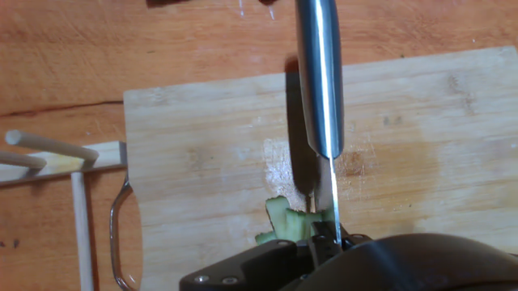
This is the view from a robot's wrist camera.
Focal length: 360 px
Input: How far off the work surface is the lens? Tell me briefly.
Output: It's 30.9 centimeters up.
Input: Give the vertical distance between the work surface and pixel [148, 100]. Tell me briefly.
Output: It's 1.6 centimeters up.
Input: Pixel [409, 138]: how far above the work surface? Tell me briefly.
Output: Its height is 1.9 centimeters.
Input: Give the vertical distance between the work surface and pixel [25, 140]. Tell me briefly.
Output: Its height is 10.8 centimeters.
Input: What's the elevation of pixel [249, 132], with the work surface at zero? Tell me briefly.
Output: It's 1.5 centimeters up.
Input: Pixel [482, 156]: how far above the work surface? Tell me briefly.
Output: Its height is 1.9 centimeters.
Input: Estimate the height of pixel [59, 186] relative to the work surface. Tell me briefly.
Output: It's 0.0 centimeters up.
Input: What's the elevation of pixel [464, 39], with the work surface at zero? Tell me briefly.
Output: It's 0.0 centimeters up.
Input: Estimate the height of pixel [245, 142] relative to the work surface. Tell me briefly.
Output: Its height is 1.5 centimeters.
